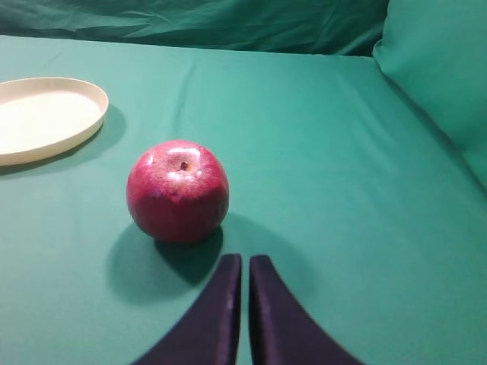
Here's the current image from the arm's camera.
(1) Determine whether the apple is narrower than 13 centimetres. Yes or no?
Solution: yes
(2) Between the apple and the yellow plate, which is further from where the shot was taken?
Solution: the yellow plate
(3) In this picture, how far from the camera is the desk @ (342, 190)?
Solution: about 37.3 centimetres
